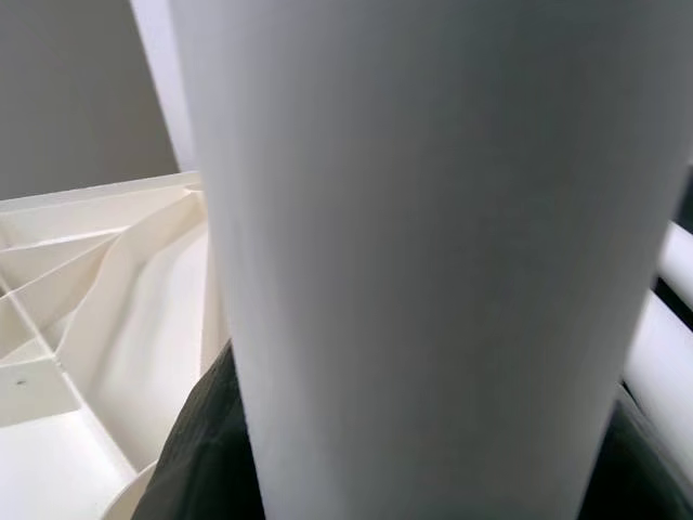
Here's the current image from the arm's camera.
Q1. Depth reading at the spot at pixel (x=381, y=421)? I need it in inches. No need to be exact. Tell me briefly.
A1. I'd say 2 inches.

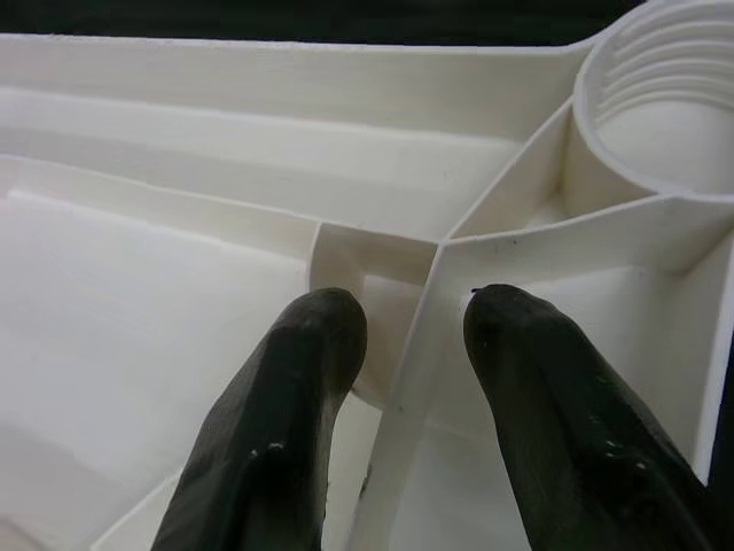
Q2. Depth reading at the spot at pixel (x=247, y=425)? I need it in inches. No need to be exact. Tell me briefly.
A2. I'd say 2 inches.

